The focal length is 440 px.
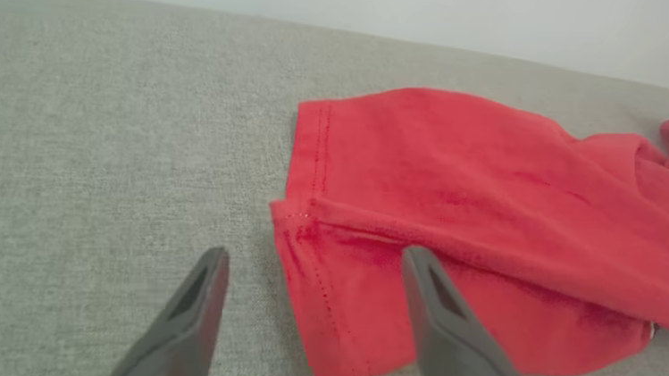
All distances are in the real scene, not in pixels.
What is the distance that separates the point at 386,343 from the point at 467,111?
140 mm

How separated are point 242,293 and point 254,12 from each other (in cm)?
43.3

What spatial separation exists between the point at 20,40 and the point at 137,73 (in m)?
0.067

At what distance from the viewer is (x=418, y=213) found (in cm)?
19.3

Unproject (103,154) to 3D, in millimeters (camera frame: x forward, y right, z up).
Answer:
(186, -100, 14)

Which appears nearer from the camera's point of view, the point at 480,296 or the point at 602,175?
the point at 480,296

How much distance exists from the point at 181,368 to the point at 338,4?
0.524 m

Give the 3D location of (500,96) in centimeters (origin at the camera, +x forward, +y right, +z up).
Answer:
(35.9, 12.9, 7.0)

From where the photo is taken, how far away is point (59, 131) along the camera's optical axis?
0.619ft

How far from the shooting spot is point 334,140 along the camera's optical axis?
0.226 meters

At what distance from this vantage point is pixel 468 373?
7.1 cm

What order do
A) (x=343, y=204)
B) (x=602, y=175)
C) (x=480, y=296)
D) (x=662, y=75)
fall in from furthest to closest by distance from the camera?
(x=662, y=75), (x=602, y=175), (x=343, y=204), (x=480, y=296)

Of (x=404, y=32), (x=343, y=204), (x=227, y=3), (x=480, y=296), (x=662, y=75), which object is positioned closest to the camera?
(x=480, y=296)

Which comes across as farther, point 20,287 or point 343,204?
point 343,204

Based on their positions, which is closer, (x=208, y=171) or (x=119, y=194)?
(x=119, y=194)

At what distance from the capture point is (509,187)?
0.213 m

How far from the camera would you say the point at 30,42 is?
23.5 cm

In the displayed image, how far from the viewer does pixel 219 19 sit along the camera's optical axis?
1.054ft

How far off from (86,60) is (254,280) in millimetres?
163

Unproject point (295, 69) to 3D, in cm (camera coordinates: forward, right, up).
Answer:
(29.2, -2.6, 7.5)

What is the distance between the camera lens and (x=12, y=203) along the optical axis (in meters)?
0.156

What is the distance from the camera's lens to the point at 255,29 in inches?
12.86

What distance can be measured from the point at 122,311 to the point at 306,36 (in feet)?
0.861
